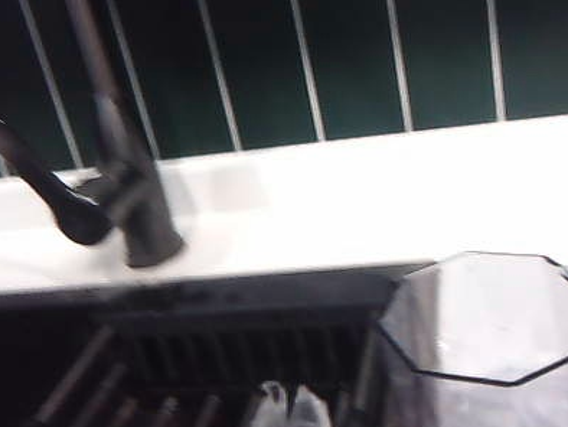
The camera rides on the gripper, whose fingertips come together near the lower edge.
Operator: Distance of the faucet from the gripper fingertips, in metres? No need to be exact.
Robot: 0.42
Operator: Find the left/right offset of the lever handle relative to the tips of the gripper. I need it in metres. No need to be exact.
Robot: left by 0.19
Operator: how far do the fingers have to go forward to get to the lever handle
I need it in metres. No need to be exact.
Robot: 0.30
